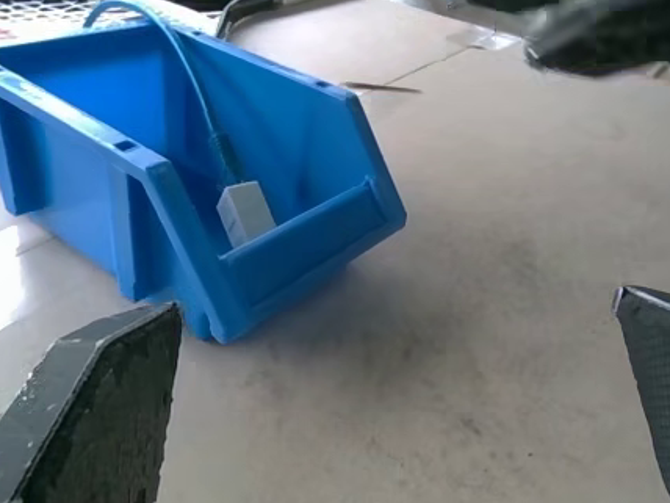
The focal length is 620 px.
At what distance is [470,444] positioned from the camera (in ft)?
0.735

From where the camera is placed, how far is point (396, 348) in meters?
0.264

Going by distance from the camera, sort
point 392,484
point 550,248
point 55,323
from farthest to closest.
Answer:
point 550,248 → point 55,323 → point 392,484

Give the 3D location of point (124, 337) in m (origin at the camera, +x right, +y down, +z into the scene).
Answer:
(-0.027, 0.011, 0.080)

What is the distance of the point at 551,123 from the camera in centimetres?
51.3

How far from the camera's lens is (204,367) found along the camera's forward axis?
0.242 meters

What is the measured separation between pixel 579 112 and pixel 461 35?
226 mm

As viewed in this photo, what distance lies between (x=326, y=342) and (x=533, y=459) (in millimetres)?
95

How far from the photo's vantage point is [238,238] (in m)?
0.289

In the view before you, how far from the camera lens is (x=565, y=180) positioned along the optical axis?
0.423 meters

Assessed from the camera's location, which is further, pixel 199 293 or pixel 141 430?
pixel 199 293

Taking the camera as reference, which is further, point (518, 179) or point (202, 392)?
point (518, 179)

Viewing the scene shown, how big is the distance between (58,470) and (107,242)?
215mm

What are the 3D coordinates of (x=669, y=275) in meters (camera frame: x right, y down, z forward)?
(0.184, 0.013, 0.335)

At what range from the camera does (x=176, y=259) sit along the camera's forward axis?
23.2cm

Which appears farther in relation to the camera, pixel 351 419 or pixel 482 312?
pixel 482 312

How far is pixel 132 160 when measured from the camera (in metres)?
0.213

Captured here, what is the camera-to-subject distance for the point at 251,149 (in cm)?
32.3

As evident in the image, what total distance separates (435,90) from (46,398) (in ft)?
1.684

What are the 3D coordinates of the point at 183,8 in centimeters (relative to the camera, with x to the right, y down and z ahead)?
(-13.7, -22.1, 57.7)

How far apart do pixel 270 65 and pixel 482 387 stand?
7.00 inches

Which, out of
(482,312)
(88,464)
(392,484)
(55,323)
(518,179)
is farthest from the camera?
(518,179)

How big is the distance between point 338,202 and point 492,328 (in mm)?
91
